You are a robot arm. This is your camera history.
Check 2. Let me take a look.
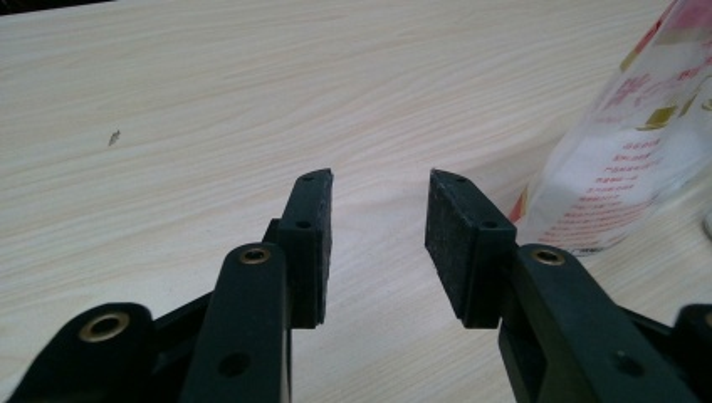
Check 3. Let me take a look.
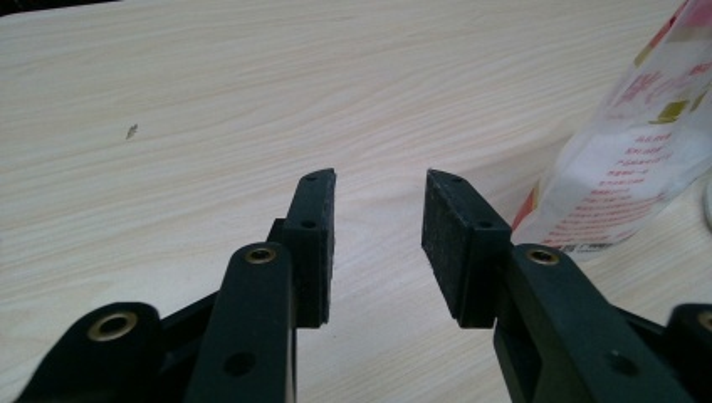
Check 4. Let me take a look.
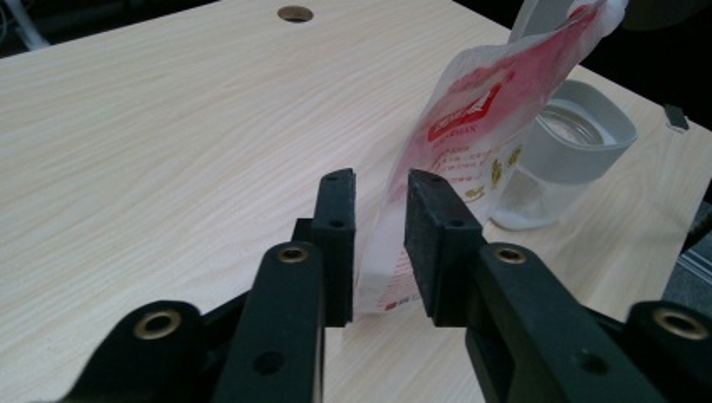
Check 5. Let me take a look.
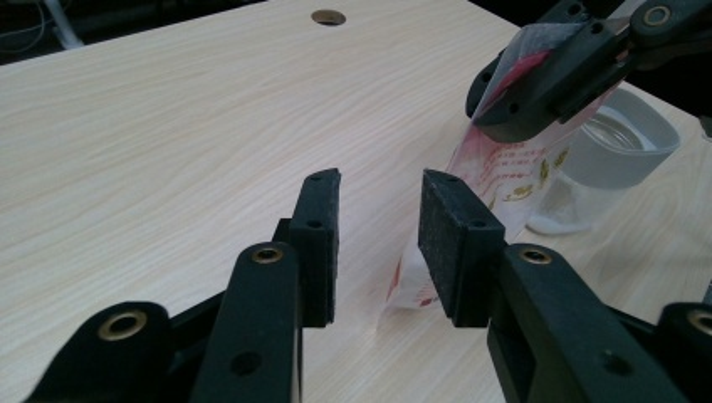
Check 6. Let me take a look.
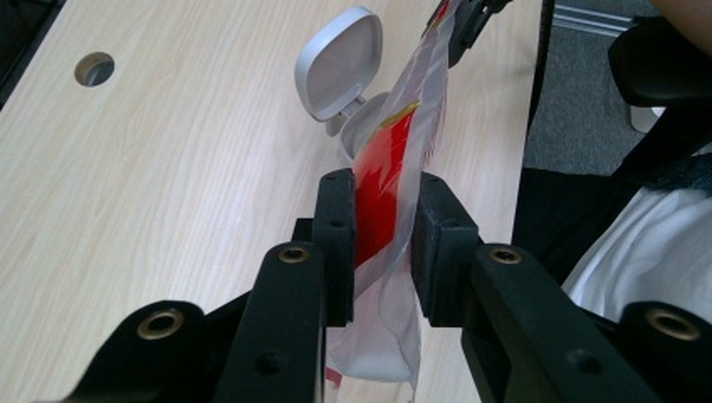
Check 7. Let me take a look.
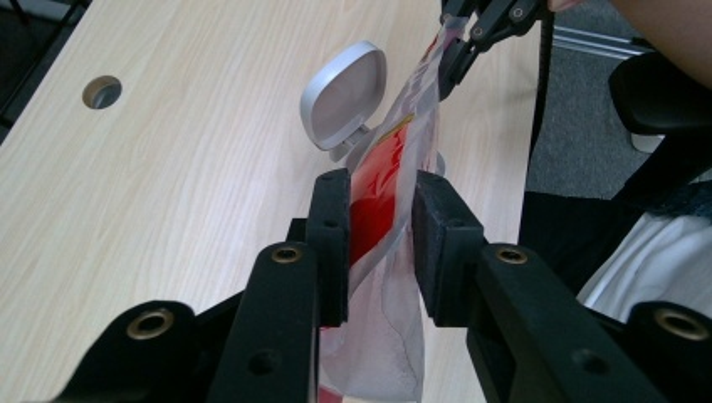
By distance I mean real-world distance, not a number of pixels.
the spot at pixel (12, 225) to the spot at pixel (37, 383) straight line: 6.7 in
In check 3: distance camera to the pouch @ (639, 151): 5.3 in
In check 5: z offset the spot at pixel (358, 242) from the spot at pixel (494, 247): 8.2 in
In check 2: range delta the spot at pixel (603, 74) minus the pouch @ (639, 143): 8.9 in
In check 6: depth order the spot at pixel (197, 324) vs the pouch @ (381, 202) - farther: The pouch @ (381, 202)
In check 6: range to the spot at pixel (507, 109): 16.0 in
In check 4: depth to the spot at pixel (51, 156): 11.9 in
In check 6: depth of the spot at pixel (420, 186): 4.1 in
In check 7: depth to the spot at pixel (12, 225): 15.5 in
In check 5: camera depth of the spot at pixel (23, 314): 8.9 in
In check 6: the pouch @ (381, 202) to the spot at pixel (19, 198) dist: 18.7 in
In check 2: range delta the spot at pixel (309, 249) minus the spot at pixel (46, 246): -5.0 in
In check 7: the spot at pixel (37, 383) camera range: 13.5 in
